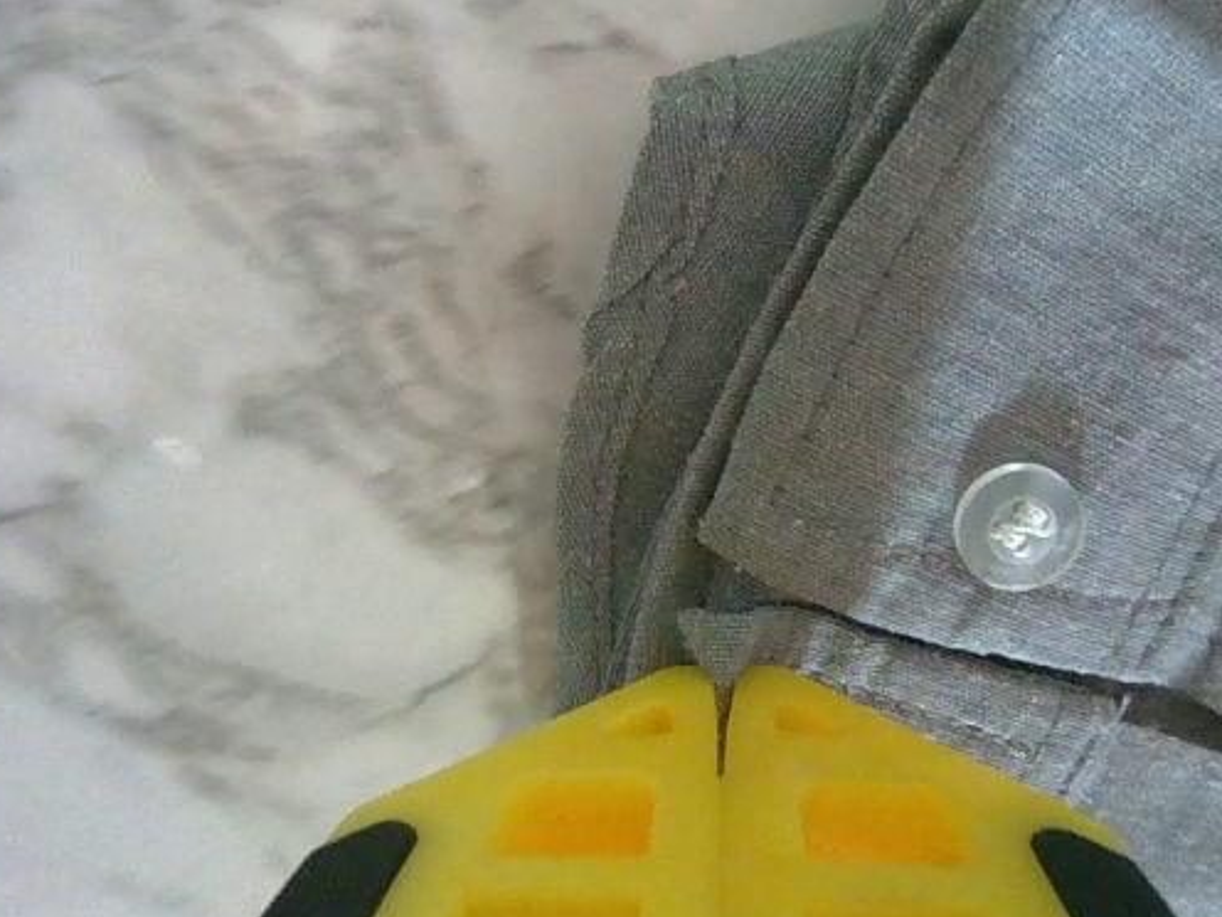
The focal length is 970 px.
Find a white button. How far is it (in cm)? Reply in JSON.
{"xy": [1018, 516], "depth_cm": 9.2}
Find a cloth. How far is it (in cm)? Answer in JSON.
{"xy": [1134, 213], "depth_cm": 8.7}
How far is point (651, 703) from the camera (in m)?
0.083
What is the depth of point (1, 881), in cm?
9.6
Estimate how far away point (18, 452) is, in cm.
8.8
